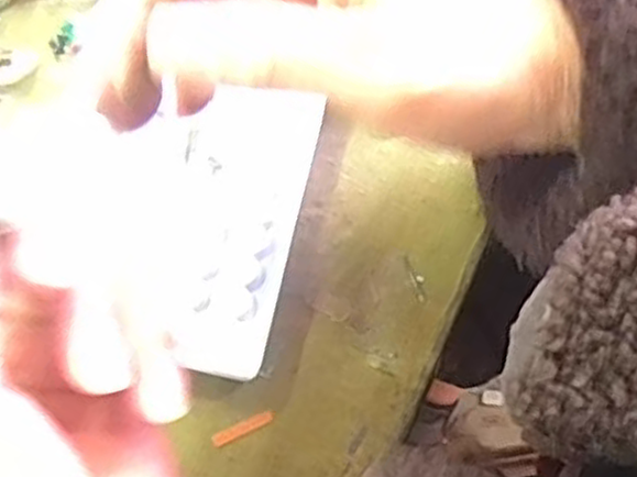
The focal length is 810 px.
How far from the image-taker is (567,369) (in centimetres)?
17.4

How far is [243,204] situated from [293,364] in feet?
0.198

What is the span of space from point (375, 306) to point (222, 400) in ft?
0.213

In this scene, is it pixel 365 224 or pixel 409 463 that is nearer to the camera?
pixel 409 463

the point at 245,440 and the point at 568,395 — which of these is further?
the point at 245,440

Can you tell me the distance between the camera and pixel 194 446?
28.3 centimetres

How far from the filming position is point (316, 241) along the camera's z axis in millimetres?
310

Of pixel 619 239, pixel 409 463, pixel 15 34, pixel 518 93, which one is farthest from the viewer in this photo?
pixel 15 34

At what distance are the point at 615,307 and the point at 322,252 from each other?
0.155 meters

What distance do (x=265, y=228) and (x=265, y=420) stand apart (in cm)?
6.8

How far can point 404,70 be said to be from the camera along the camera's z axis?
0.613 ft

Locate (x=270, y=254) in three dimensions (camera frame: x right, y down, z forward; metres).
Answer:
(-0.017, 0.006, 0.290)

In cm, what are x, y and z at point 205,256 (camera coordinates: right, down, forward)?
(-4.0, 0.6, 28.9)

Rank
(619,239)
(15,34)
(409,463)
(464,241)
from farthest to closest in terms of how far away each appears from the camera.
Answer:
(15,34)
(464,241)
(409,463)
(619,239)

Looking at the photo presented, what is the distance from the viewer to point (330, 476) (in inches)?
11.05

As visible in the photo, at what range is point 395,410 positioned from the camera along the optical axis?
0.288m

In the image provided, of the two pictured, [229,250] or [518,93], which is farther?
[229,250]

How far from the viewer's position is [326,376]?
0.293 m

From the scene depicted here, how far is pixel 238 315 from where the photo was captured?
0.283 meters

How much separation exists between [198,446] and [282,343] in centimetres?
4.6

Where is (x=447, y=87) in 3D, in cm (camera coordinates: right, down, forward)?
(3.0, -3.5, 18.9)

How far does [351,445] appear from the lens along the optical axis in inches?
11.18

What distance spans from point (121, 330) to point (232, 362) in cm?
9.0
